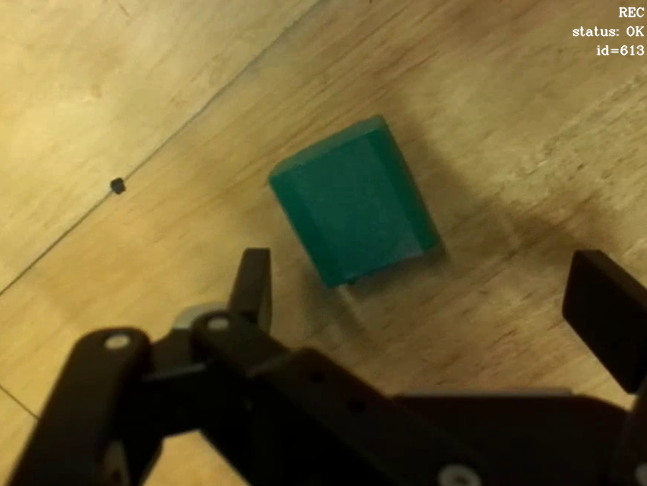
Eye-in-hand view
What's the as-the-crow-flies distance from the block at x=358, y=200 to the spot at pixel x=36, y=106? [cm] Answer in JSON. {"estimate_cm": 11.5}
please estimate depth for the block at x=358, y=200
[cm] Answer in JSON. {"estimate_cm": 14.9}
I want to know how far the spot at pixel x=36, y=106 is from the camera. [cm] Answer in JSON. {"estimate_cm": 18.2}
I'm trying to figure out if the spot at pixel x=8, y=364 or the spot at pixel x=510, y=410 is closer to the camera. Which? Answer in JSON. {"estimate": "spot at pixel x=510, y=410"}
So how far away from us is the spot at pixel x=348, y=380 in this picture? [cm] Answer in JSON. {"estimate_cm": 9.0}
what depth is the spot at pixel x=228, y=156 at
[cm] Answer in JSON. {"estimate_cm": 18.1}
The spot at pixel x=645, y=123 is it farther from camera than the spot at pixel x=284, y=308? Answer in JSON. {"estimate": false}
